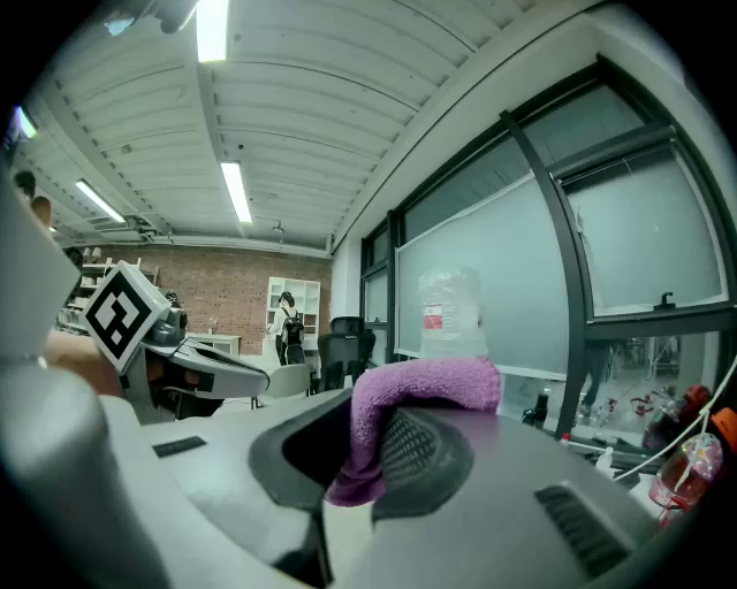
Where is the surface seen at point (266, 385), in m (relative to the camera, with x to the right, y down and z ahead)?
(-0.115, 0.097, 0.169)

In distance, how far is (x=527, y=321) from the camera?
31.35 inches

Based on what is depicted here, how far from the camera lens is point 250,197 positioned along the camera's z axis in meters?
2.070

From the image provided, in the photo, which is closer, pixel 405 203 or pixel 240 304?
pixel 405 203

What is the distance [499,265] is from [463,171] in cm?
100.7

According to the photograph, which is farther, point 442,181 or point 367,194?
point 367,194

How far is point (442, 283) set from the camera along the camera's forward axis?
0.644 metres

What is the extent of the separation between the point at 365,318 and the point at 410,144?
231.3 centimetres

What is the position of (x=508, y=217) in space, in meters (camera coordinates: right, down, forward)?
(0.925, -0.546, 0.907)

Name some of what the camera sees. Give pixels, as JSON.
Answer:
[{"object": "cloth", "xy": [428, 389]}]

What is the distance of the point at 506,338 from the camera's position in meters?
0.910

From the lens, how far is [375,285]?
100.41 inches

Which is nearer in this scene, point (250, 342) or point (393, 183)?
point (393, 183)

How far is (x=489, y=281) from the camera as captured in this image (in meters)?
1.042

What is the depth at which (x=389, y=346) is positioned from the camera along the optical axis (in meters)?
1.948

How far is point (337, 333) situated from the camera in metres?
1.360

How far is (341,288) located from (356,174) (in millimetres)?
1796

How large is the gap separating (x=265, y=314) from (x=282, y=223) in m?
1.747
